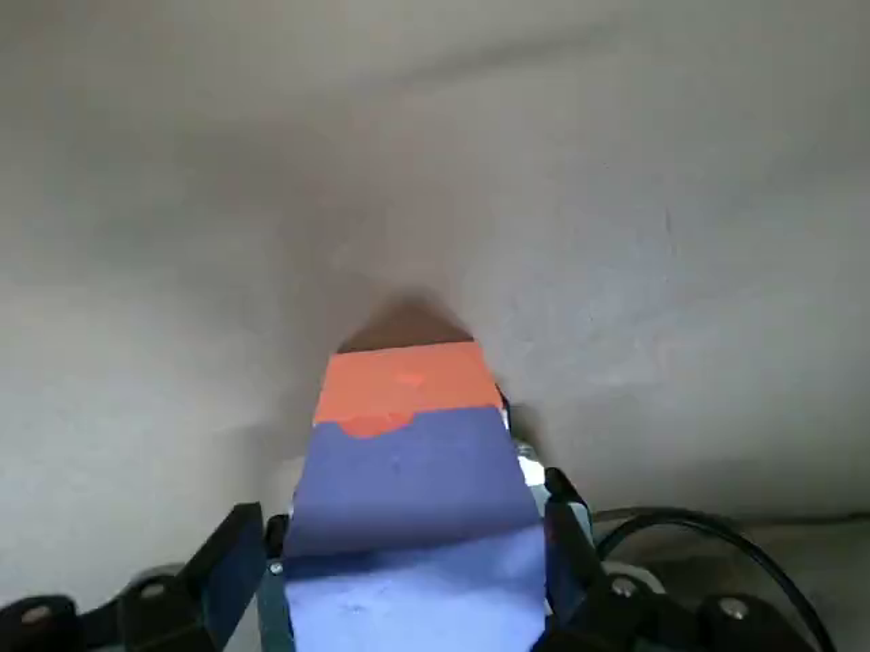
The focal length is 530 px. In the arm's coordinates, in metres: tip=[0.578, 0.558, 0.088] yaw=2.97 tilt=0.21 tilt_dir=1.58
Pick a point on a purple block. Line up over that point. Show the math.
Purple block: at (409, 503)
Where the gripper would land: (407, 512)
Offset right in the image ~ 0.001 m
Offset up in the image ~ 0.019 m
Image right, in the arm's axes = (cos(yaw), sin(yaw)) = (cos(2.97), sin(2.97)) = (-0.985, 0.171)
Image up, in the arm's axes = (-sin(yaw), cos(yaw)) = (-0.171, -0.985)
Move = offset right * image right + offset up * image up = 0.001 * (-0.985, 0.171) + 0.019 * (-0.171, -0.985) = (-0.004, -0.019) m
New position = tip + move = (0.578, 0.558) + (-0.004, -0.019) = (0.574, 0.539) m
Length of the move = sqrt((-0.004)**2 + (-0.019)**2) = 0.019 m
Lined up to begin with (within 0.02 m)? 0.019 < 0.02, so yes
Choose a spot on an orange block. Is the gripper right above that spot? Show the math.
Orange block: at (407, 381)
Where the gripper would land: (407, 512)
Offset right in the image ~ -0.001 m
Offset up in the image ~ 0.022 m
Image right, in the arm's axes = (cos(yaw), sin(yaw)) = (cos(2.97), sin(2.97)) = (-0.985, 0.171)
Image up, in the arm's axes = (-sin(yaw), cos(yaw)) = (-0.171, -0.985)
Move = offset right * image right + offset up * image up = -0.001 * (-0.985, 0.171) + 0.022 * (-0.171, -0.985) = (-0.003, -0.022) m
New position = tip + move = (0.578, 0.558) + (-0.003, -0.022) = (0.575, 0.536) m
Length of the move = sqrt((-0.003)**2 + (-0.022)**2) = 0.022 m
Lined up (within 0.02 m)? 0.022 >= 0.02, so no
